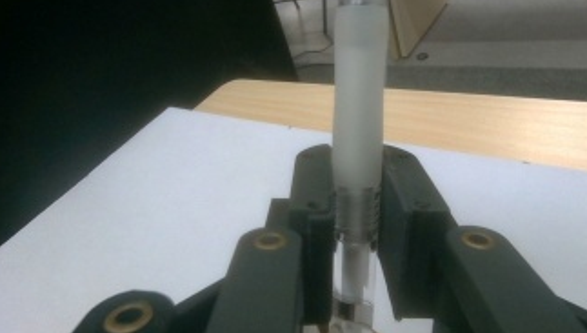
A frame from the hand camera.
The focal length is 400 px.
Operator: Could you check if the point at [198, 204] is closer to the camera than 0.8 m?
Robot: yes
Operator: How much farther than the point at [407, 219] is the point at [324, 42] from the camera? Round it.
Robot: 2.0 m
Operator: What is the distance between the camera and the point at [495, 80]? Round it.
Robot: 1.4 m
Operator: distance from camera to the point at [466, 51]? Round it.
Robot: 1.6 m
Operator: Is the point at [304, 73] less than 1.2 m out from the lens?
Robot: no
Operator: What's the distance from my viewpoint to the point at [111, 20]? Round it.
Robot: 0.9 m
